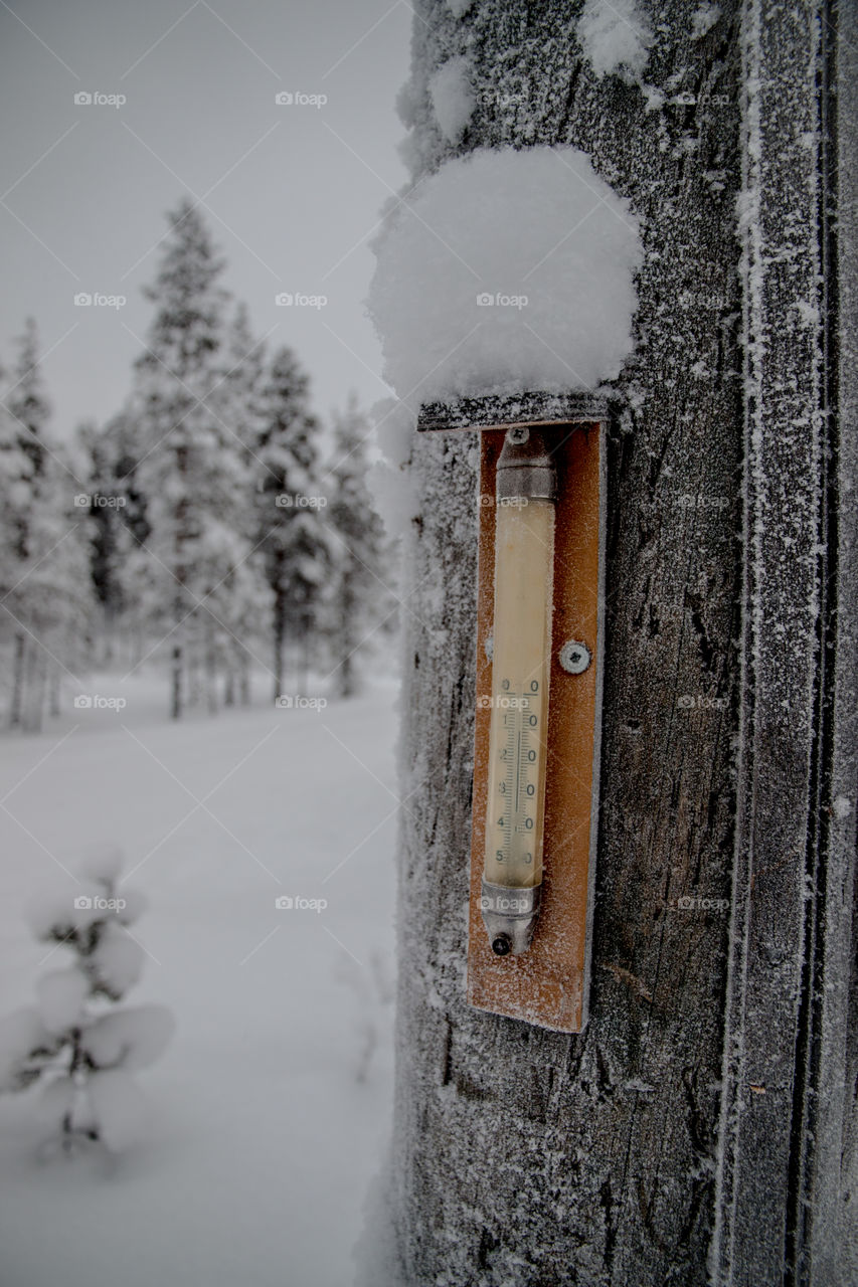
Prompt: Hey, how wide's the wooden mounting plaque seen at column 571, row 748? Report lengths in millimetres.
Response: about 46 mm

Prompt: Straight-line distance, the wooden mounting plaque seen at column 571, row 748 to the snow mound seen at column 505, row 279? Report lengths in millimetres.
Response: about 186 mm

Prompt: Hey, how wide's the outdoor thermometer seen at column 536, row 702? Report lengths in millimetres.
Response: about 46 mm

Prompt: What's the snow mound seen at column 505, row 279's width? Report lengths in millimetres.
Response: about 101 mm

